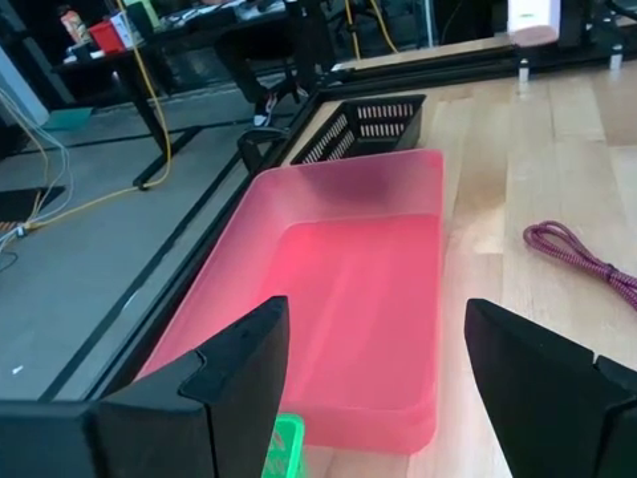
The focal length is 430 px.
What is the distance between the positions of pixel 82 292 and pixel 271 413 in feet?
7.163

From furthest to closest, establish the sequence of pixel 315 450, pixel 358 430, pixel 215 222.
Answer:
pixel 215 222, pixel 315 450, pixel 358 430

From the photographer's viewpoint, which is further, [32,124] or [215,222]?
[32,124]

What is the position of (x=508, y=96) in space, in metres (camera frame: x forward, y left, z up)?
(0.566, -0.254, 0.190)

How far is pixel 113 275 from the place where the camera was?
6.629ft

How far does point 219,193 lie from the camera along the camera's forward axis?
2.321 metres

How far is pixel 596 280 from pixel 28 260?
2.743 meters

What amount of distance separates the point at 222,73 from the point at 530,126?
3.408 m

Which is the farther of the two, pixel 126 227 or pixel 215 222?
pixel 126 227

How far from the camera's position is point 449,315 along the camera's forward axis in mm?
327

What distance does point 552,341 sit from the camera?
77 millimetres

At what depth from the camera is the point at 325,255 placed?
42.1 centimetres

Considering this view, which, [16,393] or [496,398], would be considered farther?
[16,393]

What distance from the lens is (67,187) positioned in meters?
2.994

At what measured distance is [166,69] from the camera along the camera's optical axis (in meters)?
3.572

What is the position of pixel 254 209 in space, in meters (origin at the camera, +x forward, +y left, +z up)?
(0.423, 0.063, 0.029)

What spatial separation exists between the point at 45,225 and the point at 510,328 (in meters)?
3.093

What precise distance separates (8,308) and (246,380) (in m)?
2.507

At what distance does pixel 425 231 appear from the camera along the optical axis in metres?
0.406

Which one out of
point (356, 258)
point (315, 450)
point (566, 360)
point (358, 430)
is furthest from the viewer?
point (356, 258)

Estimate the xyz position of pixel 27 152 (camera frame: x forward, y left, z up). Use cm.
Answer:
(391.3, 262.9, 78.5)

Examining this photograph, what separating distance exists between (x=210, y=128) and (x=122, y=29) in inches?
43.73

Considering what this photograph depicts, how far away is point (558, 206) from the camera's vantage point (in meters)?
0.383
